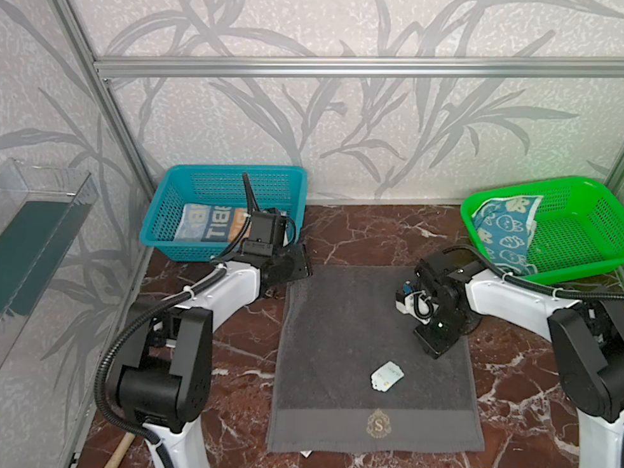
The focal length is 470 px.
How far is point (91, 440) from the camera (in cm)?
86.0
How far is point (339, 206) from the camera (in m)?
1.24
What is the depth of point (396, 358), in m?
0.94
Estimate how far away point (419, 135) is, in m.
1.13
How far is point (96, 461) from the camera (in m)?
0.84
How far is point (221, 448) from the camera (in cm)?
84.3
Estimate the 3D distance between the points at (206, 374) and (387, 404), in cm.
44.6
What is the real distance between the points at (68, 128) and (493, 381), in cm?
97.7
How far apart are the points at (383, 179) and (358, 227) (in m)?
0.15
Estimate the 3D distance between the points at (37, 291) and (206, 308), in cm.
29.7
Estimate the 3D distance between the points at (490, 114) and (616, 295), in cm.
63.8
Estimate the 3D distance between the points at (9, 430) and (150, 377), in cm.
45.3
